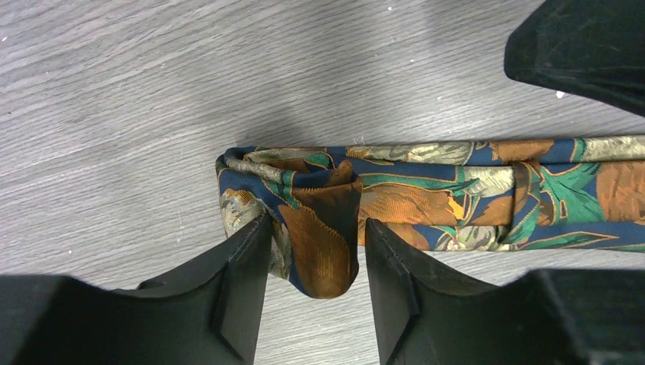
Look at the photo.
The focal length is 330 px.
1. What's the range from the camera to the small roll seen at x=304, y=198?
0.117m
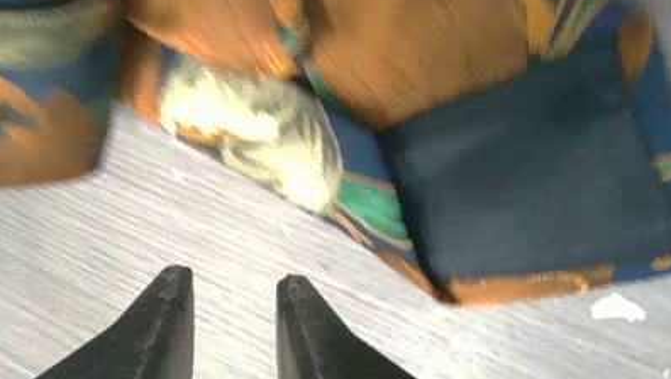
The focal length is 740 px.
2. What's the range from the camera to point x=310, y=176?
0.176m
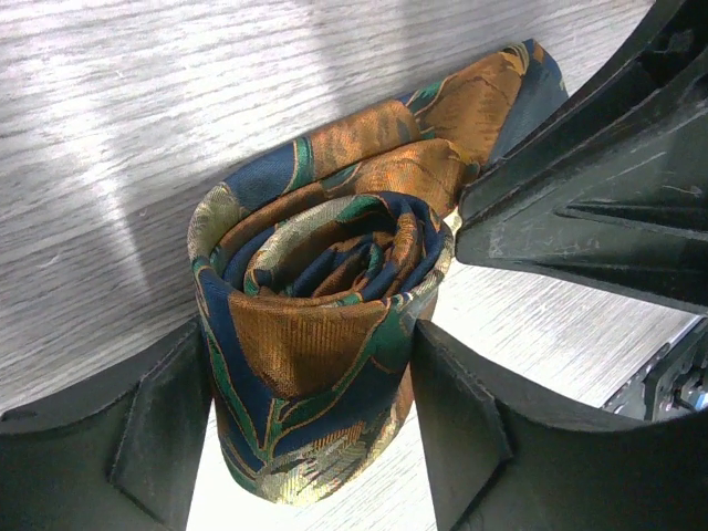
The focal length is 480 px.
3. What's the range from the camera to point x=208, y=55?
0.132m
